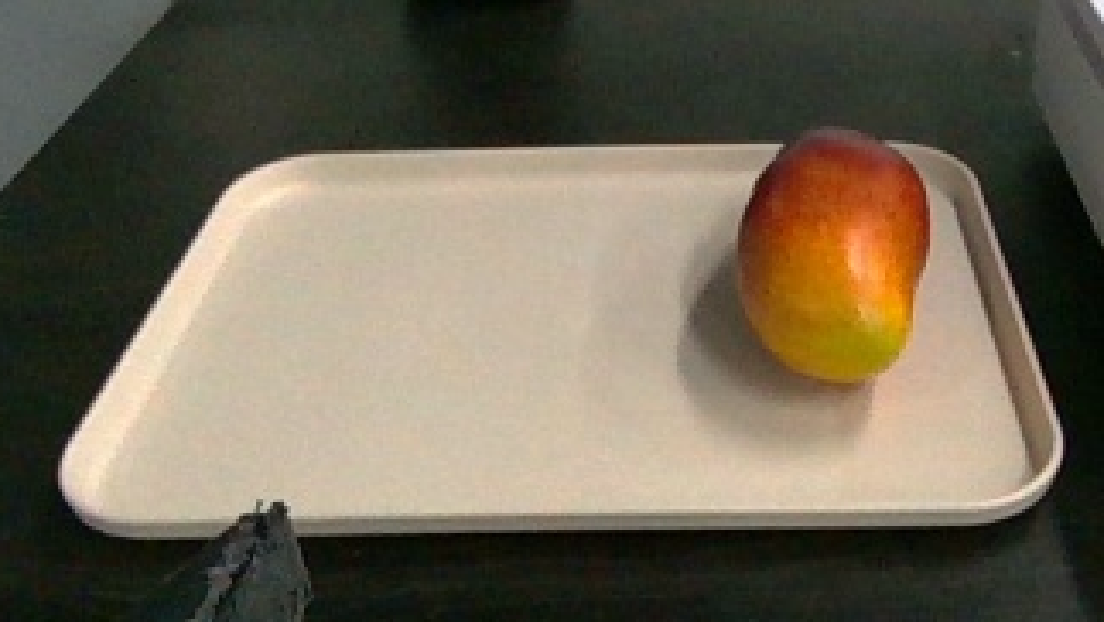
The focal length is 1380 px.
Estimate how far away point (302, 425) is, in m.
0.443
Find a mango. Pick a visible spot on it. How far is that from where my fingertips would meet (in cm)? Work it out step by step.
Where the fingertips would meet: pixel (847, 526), depth ≈ 10.0 cm
Mango: pixel (835, 258), depth ≈ 42.8 cm
Forward = object depth − fingertip depth = 42.8 − 10.0 = 32.8 cm
Right of the fingertips ≈ 2.5 cm
Down from the fingertips ≈ -0.9 cm
Distance = √(forward² + right² + down²) = √(32.8² + 2.5² + (-0.9)²) = 32.9 cm
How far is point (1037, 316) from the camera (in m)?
0.483
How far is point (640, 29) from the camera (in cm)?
71.6
